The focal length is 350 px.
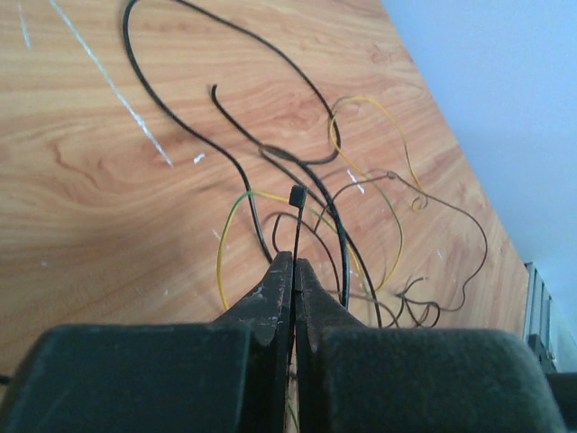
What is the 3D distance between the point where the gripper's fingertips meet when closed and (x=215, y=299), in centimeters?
5.3

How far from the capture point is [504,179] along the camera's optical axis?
2.102 ft

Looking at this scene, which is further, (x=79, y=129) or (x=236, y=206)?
(x=236, y=206)

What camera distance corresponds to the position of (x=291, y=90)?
0.30m

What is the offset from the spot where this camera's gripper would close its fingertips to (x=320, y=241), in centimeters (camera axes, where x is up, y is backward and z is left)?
(0.3, -10.1, -1.9)

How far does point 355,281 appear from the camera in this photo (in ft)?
0.86

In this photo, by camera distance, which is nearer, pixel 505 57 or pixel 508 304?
pixel 508 304

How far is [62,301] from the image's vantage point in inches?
5.21

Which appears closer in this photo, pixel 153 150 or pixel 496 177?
pixel 153 150

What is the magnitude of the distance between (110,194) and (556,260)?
0.76m

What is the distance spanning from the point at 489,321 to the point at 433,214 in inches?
5.63

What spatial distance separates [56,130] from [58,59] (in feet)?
0.13

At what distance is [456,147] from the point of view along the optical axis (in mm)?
584

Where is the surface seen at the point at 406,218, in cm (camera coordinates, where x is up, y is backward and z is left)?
(0.1, -35.8, -11.4)

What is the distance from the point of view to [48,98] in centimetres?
15.6

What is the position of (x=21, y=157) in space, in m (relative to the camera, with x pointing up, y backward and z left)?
(0.025, -0.140, 0.110)

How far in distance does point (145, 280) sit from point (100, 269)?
0.02 meters

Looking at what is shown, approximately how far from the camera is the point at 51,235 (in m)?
0.14

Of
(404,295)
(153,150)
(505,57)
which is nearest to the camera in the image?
(153,150)

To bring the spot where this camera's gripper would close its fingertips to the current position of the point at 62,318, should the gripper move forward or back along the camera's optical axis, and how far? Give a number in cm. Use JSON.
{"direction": "back", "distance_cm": 1.9}

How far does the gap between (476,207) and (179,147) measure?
48.6 centimetres

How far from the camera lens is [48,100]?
15.6 centimetres

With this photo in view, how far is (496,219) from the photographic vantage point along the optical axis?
0.59 metres

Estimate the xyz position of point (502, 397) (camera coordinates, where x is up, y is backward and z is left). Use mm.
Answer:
(-15, -30, -18)

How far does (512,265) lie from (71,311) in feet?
2.01

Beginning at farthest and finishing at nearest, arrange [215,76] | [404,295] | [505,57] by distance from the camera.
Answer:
[505,57], [404,295], [215,76]

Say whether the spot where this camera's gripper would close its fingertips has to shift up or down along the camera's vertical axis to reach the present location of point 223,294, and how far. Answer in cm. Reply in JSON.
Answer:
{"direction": "down", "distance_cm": 2.0}
